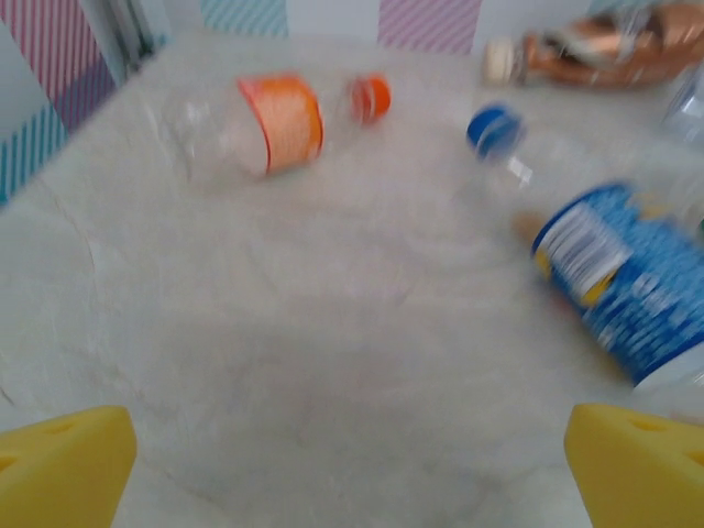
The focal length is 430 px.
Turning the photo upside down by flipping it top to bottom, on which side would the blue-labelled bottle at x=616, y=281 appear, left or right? right
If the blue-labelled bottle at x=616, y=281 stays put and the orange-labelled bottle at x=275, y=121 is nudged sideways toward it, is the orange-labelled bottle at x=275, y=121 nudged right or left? right
